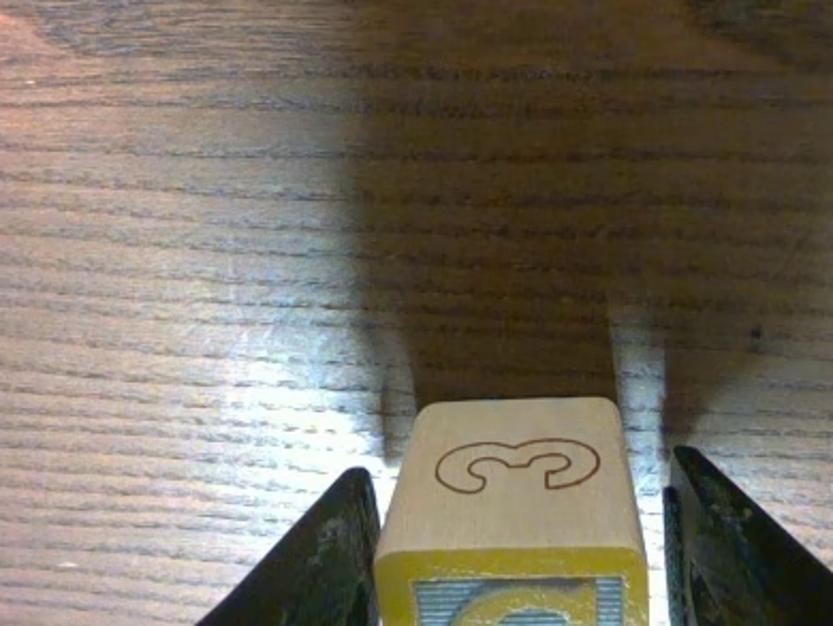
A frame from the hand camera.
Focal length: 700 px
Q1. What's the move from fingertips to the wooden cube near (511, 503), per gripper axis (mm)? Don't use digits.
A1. right by one millimetre / up by fourteen millimetres / back by eleven millimetres

